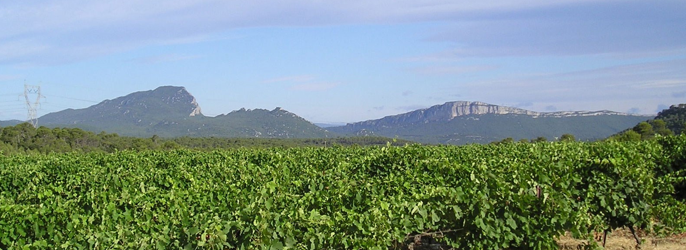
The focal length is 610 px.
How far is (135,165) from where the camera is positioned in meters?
14.4

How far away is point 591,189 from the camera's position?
7628 millimetres

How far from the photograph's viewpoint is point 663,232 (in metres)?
8.99

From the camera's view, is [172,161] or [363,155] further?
[172,161]

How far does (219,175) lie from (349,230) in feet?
21.0

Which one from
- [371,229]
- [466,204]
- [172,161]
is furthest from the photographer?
[172,161]

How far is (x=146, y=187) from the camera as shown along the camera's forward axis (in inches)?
363

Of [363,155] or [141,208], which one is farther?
[363,155]

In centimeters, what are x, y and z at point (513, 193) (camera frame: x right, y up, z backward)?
(162, -66, -584)

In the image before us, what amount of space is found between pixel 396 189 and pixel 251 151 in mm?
14148

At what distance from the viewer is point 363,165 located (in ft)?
34.8

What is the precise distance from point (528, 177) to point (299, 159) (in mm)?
8816

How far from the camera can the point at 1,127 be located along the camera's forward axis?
68135 millimetres

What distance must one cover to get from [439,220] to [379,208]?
758 mm

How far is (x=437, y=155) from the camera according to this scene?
37.5 feet

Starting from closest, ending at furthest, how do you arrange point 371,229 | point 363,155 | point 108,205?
point 371,229
point 108,205
point 363,155

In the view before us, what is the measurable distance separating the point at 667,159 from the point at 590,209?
20.8ft

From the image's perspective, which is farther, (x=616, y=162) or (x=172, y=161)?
(x=172, y=161)

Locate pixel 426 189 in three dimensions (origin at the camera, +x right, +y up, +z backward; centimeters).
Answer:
(81, -63, -593)

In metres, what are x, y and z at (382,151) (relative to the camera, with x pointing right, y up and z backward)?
(0.73, -0.49, -11.32)

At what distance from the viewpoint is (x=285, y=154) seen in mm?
16925

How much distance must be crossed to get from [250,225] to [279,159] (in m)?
9.35

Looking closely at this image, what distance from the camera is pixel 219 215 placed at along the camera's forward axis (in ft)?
17.7
